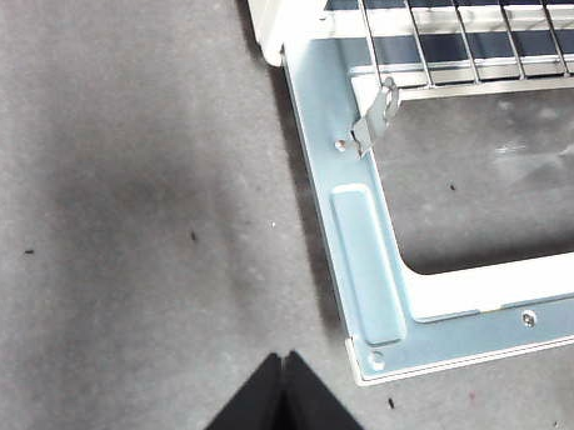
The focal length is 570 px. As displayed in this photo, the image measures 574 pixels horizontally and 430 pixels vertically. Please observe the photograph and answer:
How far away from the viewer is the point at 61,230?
26.6cm

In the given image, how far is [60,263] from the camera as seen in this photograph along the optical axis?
26.1 cm

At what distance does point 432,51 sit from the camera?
301 mm

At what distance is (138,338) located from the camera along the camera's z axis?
0.844 feet

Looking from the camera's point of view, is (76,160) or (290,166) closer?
(76,160)

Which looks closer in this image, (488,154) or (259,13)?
(259,13)

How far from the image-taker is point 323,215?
253 mm

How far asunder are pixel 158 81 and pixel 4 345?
15.0 centimetres

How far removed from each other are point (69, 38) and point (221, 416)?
263mm

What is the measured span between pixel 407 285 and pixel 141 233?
0.418 ft

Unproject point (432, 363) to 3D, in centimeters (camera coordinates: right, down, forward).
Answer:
(6.1, 6.2, 23.7)

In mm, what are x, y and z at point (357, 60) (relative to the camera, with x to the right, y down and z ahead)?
(35, -77, 286)

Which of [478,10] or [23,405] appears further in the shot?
[478,10]

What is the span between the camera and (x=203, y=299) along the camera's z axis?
27.0cm

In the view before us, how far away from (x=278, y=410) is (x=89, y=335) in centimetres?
17.5

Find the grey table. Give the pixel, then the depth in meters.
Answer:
(63, 179), 0.275 meters

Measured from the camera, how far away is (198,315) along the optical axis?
0.266m

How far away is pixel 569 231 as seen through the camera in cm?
32.9
